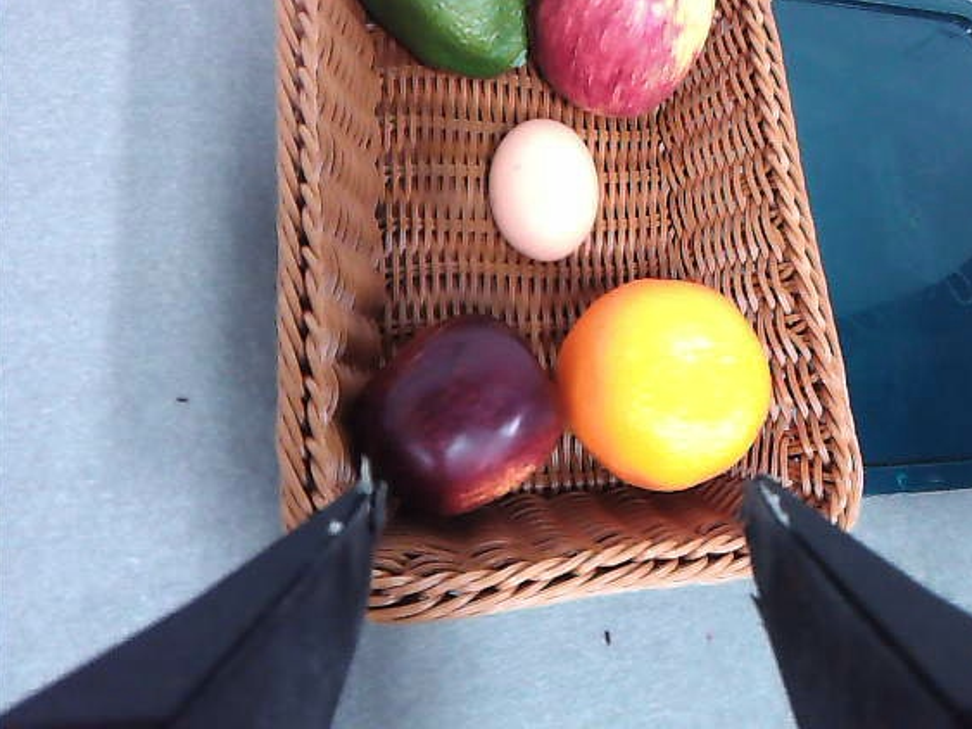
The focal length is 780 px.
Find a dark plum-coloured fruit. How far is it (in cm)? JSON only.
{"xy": [456, 417], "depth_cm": 24.1}
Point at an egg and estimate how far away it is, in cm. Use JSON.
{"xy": [544, 190], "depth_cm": 29.9}
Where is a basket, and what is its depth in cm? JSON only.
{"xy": [327, 211], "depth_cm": 25.9}
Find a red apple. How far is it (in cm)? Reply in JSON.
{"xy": [622, 11], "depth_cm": 29.5}
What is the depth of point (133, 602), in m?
0.265
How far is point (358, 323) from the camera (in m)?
0.280
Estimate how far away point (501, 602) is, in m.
0.236
